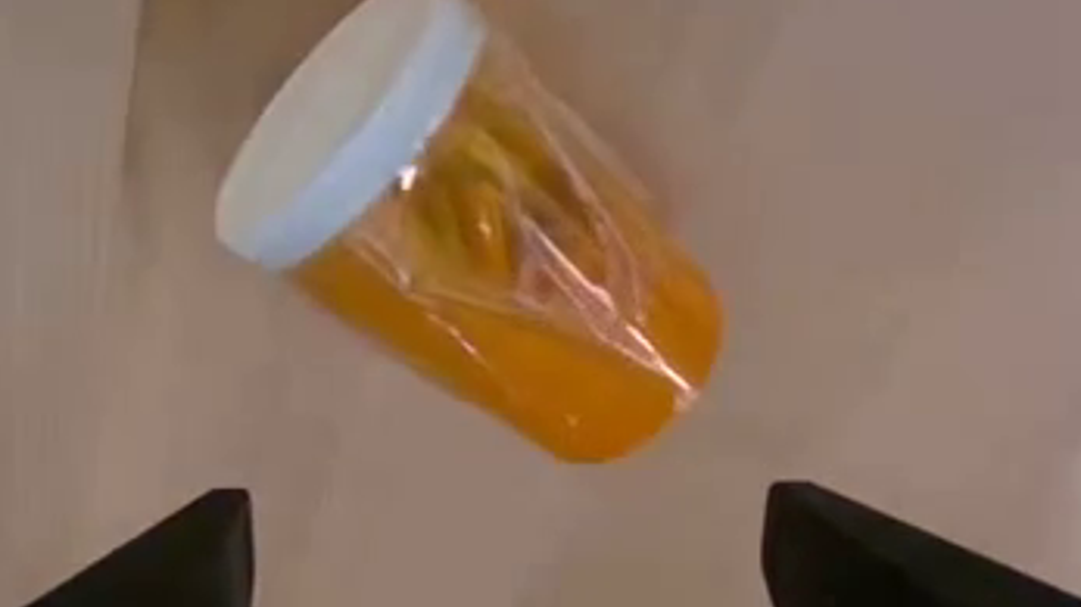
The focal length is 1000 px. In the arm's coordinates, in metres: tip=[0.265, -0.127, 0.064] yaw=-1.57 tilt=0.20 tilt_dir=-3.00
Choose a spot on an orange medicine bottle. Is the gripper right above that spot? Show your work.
Orange medicine bottle: at (475, 222)
Where the gripper would land: (474, 384)
Gap right in the image ≈ -0.001 m
Gap up in the image ≈ 0.024 m
Image right, in the arm's axes = (cos(yaw), sin(yaw)) = (cos(-1.57), sin(-1.57)) = (0.001, -1.000)
Image up, in the arm's axes = (-sin(yaw), cos(yaw)) = (1.000, 0.001)
Move = gap right × image right + gap up × image up = -0.001 × (0.001, -1.000) + 0.024 × (1.000, 0.001) = (0.024, 0.001) m
Goal = tip + move = (0.265, -0.127) + (0.024, 0.001) = (0.289, -0.126) m
Length of the move = √(0.024² + 0.001²) = 0.024 m
Lined up (within 0.02 m)? 0.024 ≥ 0.02, so no
